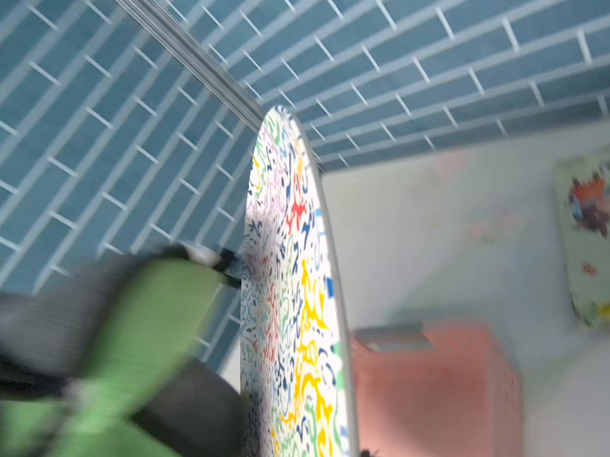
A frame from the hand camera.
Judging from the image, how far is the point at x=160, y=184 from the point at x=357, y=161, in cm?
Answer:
I get 35.4 cm.
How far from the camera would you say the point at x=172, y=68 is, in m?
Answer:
Somewhere near 0.713 m.
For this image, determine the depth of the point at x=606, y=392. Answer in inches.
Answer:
It's roughly 10.7 in from the lens.
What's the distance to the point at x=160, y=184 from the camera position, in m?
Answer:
Somewhere near 0.702 m.
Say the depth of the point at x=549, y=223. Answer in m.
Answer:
The camera is 0.383 m from the point at x=549, y=223.
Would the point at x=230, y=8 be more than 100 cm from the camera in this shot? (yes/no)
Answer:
no
